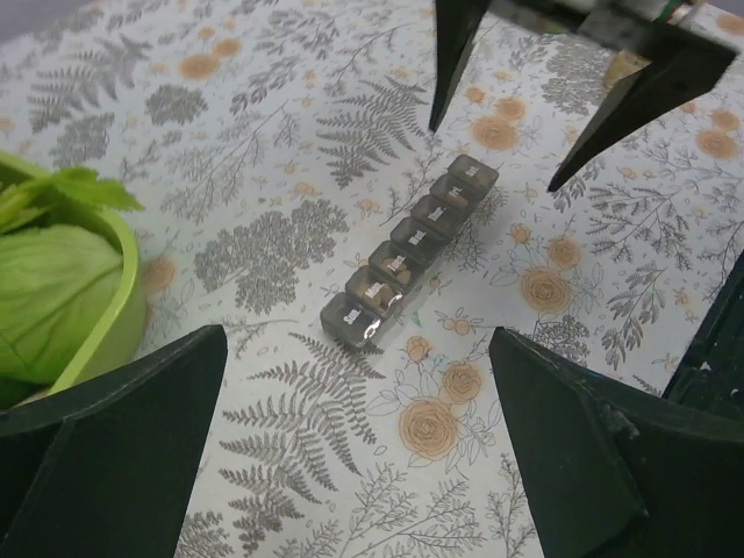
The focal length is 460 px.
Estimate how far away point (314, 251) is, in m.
0.373
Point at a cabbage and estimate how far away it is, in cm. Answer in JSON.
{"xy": [61, 272], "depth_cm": 25.8}
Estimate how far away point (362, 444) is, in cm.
30.3
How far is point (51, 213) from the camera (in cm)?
28.9
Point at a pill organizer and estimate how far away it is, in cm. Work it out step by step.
Position in the image: (380, 287)
Endpoints: (391, 234), (431, 269)
Size in pixels = √((431 − 391)² + (269 − 234)²) = 53 px
True size ≈ 4.2 cm
Distance = focal length × true size ÷ size in pixels = 460 × 4.2 ÷ 53 = 36.5 cm
